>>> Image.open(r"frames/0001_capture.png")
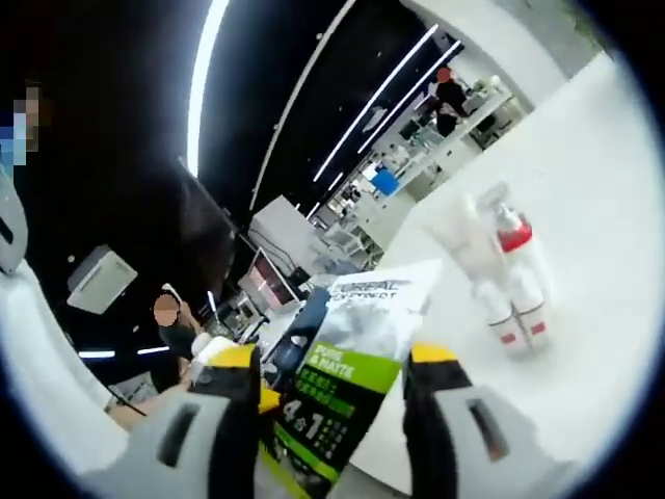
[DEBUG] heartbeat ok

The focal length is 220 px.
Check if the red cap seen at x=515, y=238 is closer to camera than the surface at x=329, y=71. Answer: yes
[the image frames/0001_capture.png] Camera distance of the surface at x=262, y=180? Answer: 405 centimeters
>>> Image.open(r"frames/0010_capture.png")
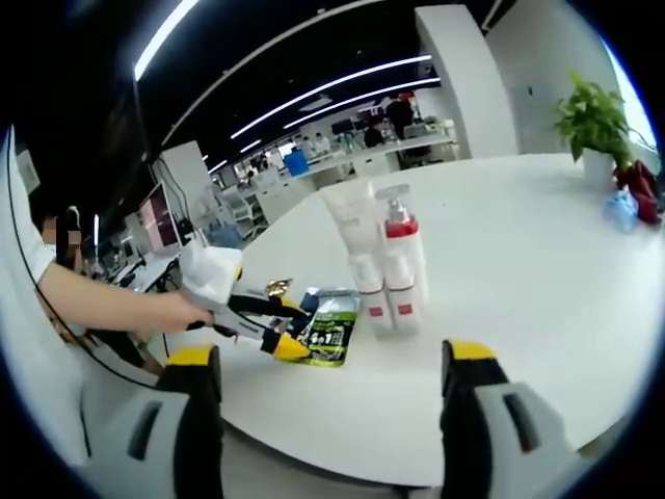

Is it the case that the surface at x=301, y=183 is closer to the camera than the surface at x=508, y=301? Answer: no
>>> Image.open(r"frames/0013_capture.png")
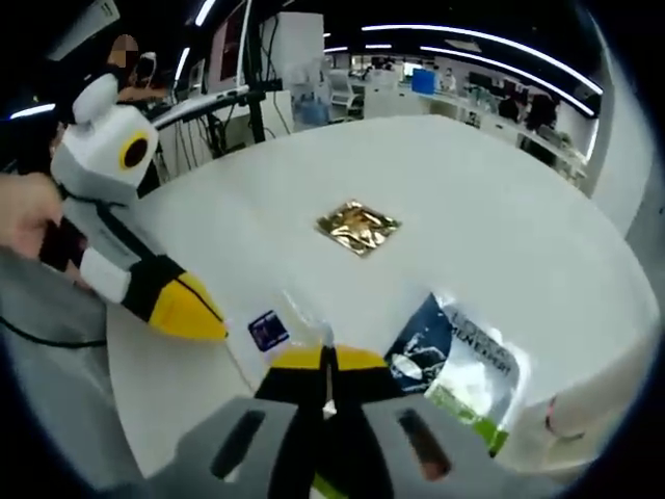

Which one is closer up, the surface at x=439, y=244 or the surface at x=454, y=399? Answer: the surface at x=454, y=399
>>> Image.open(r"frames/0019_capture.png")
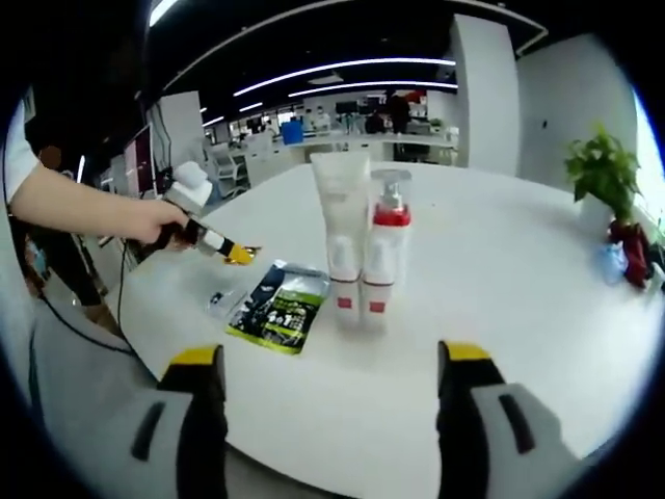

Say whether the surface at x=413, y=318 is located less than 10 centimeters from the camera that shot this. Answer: no
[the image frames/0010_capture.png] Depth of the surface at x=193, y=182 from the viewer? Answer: 390 centimeters
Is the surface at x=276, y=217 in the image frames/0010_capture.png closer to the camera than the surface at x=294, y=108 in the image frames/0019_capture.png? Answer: yes
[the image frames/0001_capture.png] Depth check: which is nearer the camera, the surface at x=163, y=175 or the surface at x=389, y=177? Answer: the surface at x=163, y=175
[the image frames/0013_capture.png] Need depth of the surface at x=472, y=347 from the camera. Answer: 11 centimeters
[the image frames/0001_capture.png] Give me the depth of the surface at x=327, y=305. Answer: 16 centimeters
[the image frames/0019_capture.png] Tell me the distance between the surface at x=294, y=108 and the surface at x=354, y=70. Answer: 191 centimeters
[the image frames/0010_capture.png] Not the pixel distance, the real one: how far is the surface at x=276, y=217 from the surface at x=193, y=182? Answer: 252 centimeters
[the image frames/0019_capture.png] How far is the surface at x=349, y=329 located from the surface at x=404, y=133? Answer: 373 centimeters
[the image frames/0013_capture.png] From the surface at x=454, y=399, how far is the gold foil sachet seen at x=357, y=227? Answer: 17 centimeters
